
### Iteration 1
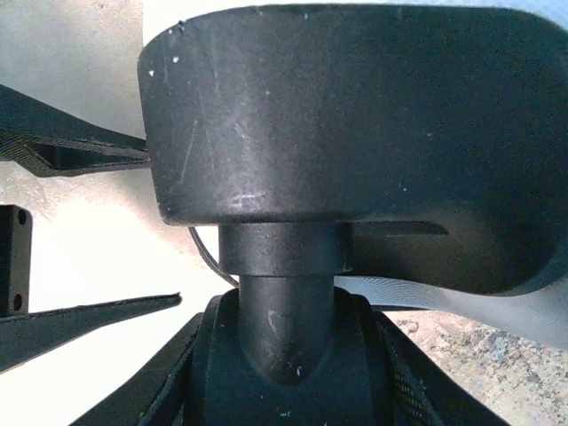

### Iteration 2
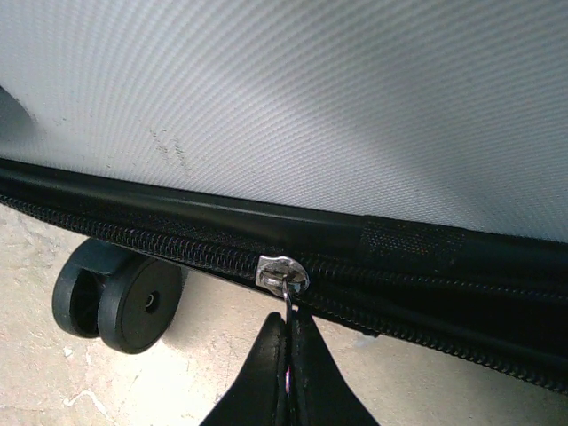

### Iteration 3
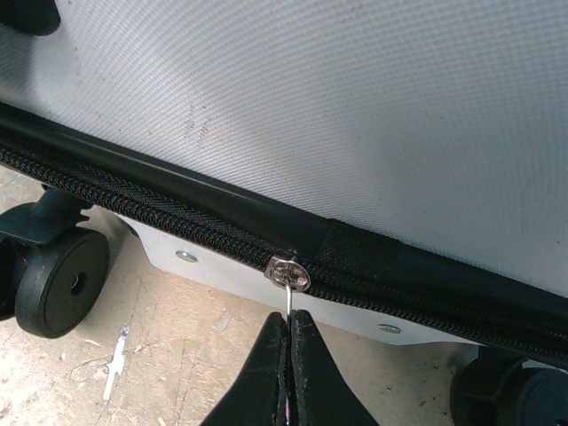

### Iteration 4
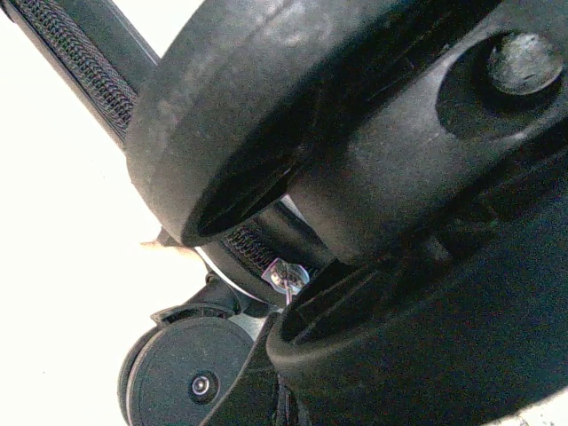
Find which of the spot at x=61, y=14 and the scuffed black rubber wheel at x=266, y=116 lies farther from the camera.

spot at x=61, y=14

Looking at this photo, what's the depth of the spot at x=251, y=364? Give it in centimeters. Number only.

6.5

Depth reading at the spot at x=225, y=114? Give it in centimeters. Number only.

5.0

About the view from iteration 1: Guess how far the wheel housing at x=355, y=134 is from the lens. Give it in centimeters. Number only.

6.0

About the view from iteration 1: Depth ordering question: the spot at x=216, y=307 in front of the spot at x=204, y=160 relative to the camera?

no

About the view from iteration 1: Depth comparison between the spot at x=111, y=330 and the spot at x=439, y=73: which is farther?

spot at x=111, y=330

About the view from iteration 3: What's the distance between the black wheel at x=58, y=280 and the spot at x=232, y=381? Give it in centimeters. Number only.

10.6

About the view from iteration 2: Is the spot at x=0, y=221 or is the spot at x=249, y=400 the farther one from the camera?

spot at x=0, y=221

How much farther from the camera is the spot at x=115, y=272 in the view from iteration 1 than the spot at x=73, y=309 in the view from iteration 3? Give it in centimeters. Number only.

8.8

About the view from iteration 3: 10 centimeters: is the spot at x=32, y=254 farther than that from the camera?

yes

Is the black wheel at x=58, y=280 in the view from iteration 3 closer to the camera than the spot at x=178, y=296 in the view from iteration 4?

yes

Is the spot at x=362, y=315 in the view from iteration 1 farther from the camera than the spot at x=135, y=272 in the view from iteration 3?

no

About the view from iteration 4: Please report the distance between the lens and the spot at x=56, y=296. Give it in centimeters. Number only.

17.2

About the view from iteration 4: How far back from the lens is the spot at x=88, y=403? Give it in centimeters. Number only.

15.9

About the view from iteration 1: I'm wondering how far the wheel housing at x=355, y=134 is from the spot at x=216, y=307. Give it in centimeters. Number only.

5.4

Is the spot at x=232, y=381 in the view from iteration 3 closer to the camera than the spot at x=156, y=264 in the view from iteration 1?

yes

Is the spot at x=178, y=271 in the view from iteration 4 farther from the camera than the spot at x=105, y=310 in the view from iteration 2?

yes

